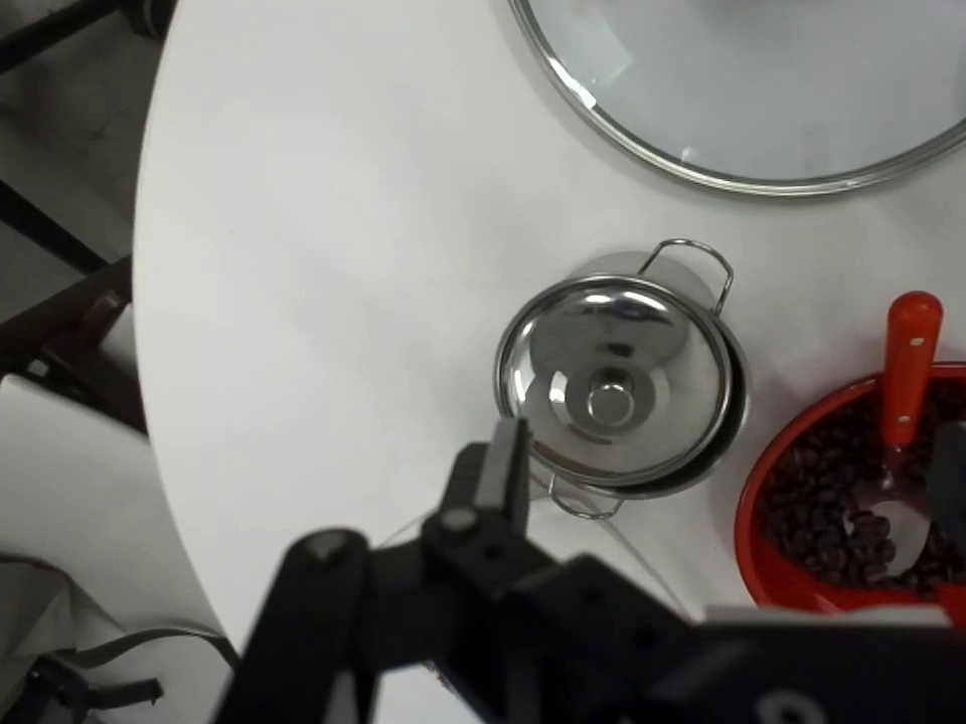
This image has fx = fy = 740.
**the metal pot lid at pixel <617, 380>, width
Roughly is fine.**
about 9 cm

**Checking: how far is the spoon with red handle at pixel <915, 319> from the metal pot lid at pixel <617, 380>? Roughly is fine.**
about 11 cm

